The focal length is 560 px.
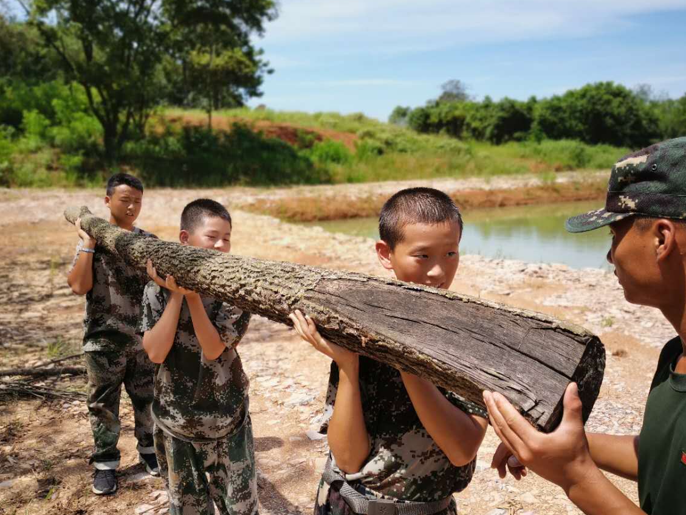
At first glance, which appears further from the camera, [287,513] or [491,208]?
[491,208]

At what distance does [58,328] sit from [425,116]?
4491cm

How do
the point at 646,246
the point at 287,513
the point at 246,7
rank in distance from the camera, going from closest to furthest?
1. the point at 646,246
2. the point at 287,513
3. the point at 246,7

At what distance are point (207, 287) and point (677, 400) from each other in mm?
1680

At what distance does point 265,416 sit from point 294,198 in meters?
14.7

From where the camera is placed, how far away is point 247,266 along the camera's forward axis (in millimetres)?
2169

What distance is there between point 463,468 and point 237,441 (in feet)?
3.80

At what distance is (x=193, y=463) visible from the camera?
2.49 meters

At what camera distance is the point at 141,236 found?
320cm

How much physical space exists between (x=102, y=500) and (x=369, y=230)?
43.2ft

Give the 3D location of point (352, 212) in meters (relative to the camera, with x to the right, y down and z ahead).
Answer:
(0.32, -1.50, 18.79)

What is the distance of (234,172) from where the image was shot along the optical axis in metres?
23.4

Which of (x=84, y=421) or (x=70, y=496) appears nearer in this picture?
(x=70, y=496)

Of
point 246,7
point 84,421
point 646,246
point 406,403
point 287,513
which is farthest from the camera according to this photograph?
point 246,7

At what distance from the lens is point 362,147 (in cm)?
2921

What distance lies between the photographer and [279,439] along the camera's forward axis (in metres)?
4.28

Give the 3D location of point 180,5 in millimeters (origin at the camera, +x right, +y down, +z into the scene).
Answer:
(-5841, -9054, 20575)

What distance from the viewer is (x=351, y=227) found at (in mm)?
17077

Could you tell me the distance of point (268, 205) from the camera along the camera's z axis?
1778 cm

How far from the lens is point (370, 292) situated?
1.59 m

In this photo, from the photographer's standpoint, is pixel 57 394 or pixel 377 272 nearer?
pixel 57 394

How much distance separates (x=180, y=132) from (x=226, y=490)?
83.9ft

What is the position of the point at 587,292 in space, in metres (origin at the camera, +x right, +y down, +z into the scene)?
(3.45, 0.50, 7.76)
